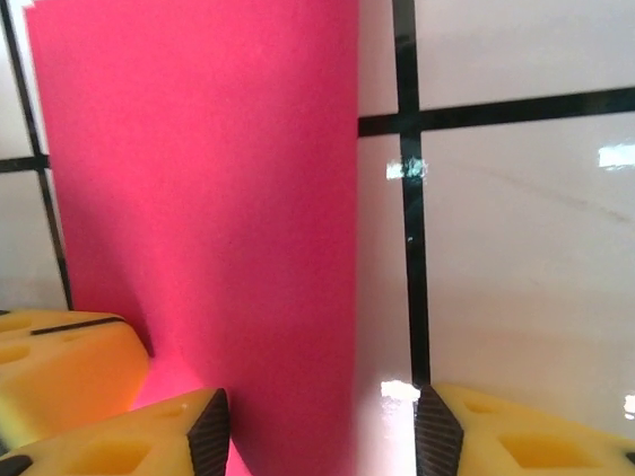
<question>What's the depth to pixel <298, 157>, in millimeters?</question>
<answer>88 millimeters.</answer>
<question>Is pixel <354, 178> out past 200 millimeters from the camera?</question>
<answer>No.</answer>
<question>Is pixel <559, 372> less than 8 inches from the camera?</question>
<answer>Yes.</answer>
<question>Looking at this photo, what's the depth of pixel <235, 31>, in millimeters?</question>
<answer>87 millimeters.</answer>
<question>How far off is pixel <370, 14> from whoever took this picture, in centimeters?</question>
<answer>8 centimeters.</answer>
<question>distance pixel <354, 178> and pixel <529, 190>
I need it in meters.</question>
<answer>0.03 meters.</answer>
